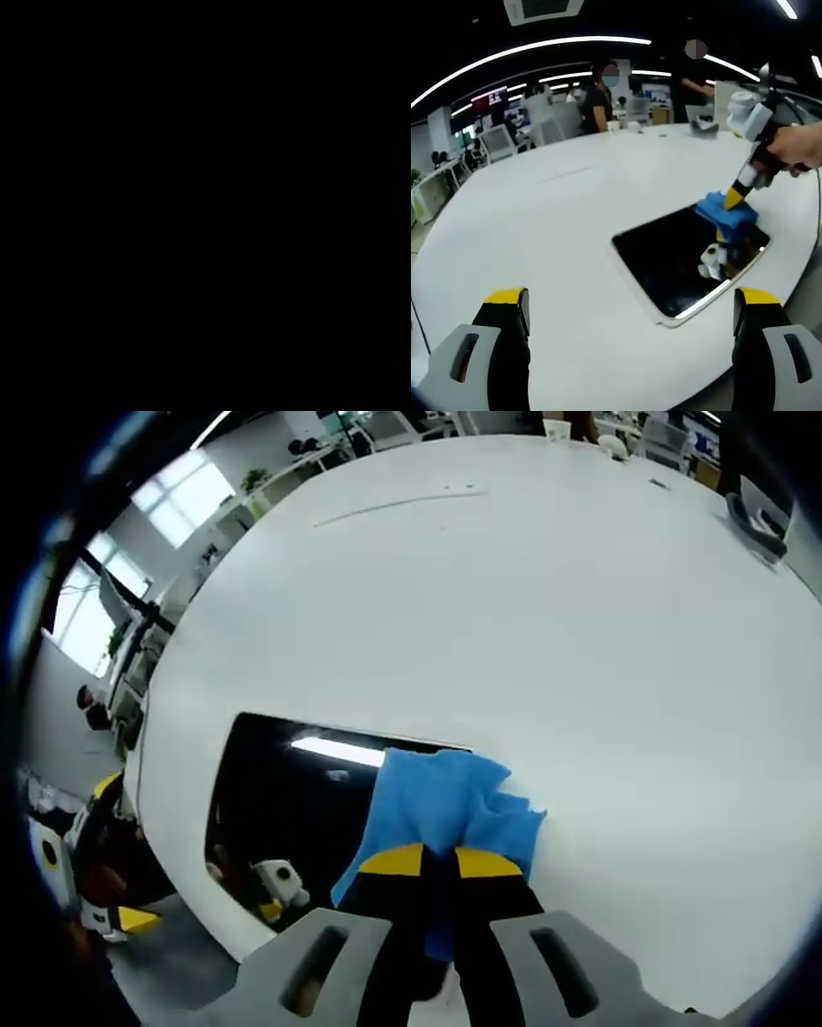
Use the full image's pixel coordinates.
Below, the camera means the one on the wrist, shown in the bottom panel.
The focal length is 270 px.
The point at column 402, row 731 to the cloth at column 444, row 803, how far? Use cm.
Roughly 6.4 cm
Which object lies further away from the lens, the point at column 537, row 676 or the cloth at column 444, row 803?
The point at column 537, row 676
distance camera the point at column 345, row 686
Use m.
Roughly 0.188 m
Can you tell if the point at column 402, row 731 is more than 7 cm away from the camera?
Yes
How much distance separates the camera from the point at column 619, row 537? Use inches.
Roughly 7.1 in
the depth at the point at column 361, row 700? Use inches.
Roughly 7.1 in
